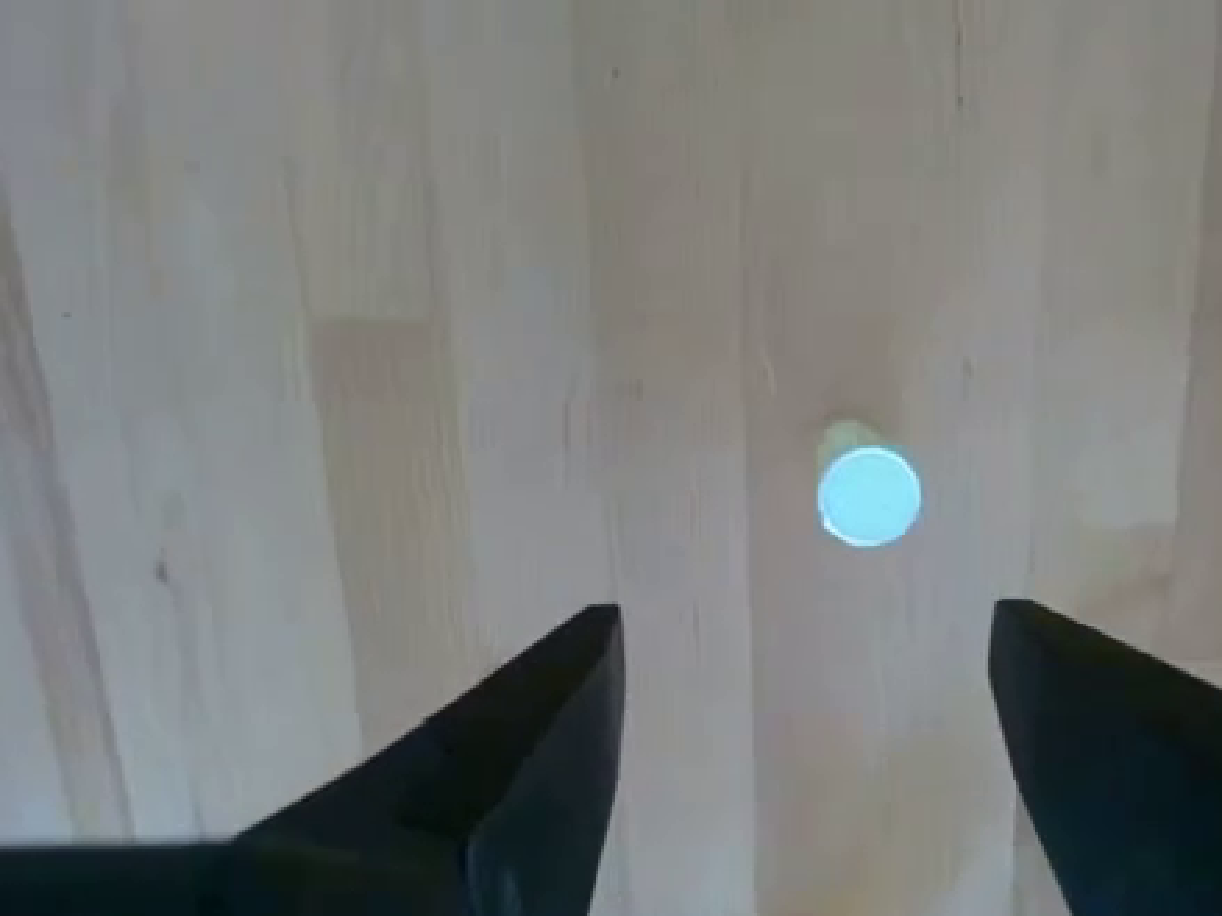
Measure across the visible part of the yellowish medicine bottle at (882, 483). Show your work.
Real span ~ 2.5 cm
Endpoints: (819, 483), (919, 483)
Span in pixels = 919 - 819 = 100 px
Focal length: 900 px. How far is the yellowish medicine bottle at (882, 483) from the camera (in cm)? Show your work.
Distance = focal length * real span / span in pixels = 900 * 2.5 / 100 = 22.5 cm
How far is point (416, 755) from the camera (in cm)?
6.7
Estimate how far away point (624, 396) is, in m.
0.29
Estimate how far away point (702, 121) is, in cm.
27.3
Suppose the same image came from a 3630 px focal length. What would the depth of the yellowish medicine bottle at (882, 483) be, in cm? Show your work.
Distance = focal length * real span / span in pixels = 3630 * 2.5 / 100 = 90.8 cm
